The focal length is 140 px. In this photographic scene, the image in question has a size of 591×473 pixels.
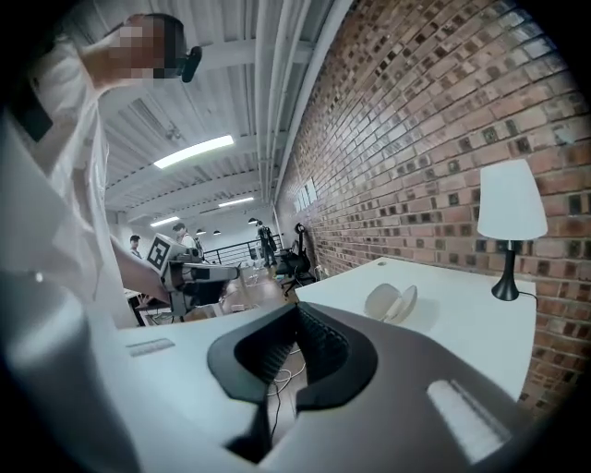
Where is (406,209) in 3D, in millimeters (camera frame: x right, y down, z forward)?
(539, -132, 592)

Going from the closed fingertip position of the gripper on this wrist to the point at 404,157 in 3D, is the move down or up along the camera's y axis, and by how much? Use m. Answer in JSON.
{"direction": "up", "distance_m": 0.421}

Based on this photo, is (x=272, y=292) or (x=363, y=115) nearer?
(x=363, y=115)

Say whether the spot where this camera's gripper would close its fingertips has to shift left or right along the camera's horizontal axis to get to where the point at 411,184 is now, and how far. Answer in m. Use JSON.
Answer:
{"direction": "right", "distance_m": 0.535}

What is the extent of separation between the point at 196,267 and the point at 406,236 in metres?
0.861

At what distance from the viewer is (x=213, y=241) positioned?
3932mm

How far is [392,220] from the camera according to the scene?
698 mm

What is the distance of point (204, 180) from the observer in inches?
127.79

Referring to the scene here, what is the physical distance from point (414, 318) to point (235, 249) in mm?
4384

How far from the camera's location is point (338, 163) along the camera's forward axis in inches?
41.23

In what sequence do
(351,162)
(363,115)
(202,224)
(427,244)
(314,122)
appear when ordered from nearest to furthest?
(427,244), (363,115), (351,162), (314,122), (202,224)

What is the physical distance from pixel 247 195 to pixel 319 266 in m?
3.340

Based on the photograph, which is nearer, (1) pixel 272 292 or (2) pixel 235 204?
(1) pixel 272 292

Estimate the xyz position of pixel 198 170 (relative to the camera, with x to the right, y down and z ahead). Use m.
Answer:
(-2.370, -1.538, 2.705)

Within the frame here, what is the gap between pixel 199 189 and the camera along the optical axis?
3.378 meters

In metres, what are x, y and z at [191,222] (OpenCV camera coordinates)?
(-3.424, -0.432, 3.829)

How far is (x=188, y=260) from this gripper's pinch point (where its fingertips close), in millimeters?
268

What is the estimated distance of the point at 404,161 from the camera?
20.70 inches

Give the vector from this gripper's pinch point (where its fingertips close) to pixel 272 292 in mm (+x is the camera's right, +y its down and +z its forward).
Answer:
(-480, 1016, 2400)

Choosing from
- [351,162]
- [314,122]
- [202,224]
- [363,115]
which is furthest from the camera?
[202,224]

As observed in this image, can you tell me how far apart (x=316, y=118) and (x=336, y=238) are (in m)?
1.225

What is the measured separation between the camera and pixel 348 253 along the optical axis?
125.3cm

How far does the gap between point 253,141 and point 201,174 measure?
170.1cm

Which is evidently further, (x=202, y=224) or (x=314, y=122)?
(x=202, y=224)

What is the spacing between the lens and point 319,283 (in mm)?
720

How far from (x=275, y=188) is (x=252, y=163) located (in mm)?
1054

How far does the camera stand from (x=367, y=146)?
70.4 centimetres
